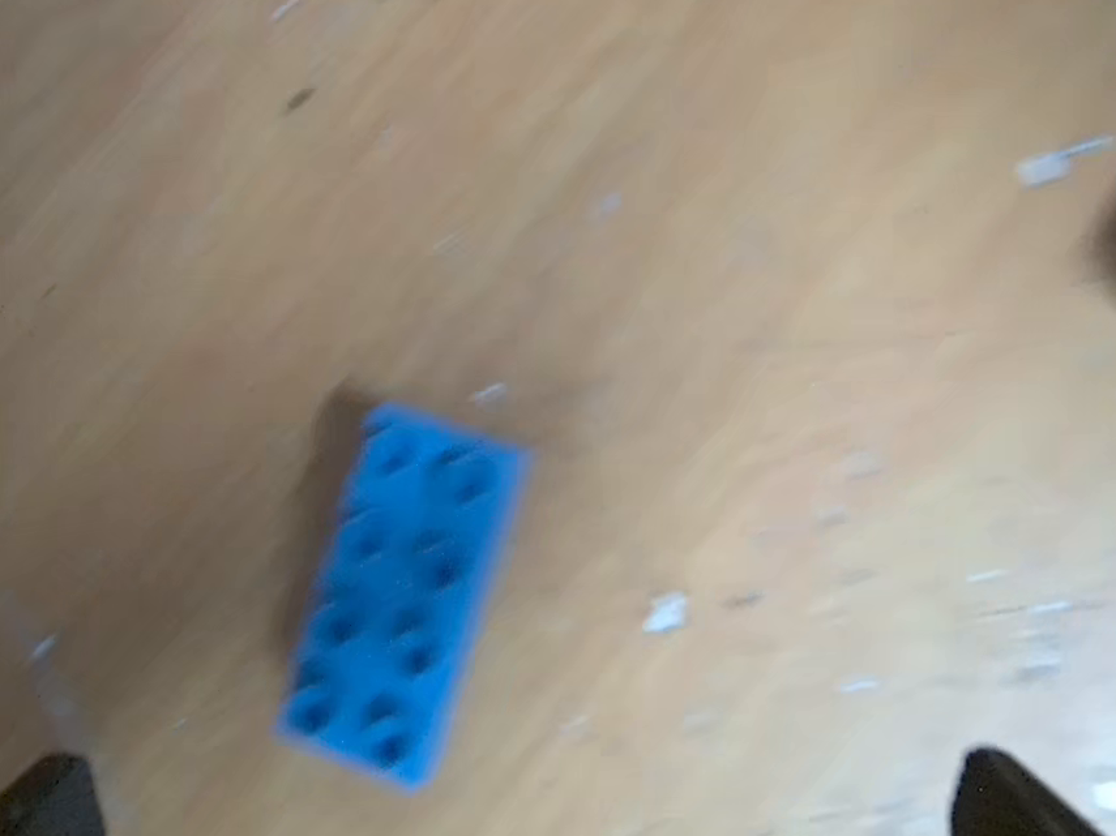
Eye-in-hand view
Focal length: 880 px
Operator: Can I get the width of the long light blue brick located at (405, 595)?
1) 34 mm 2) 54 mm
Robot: 1
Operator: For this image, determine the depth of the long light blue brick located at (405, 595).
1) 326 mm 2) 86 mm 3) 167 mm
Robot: 3
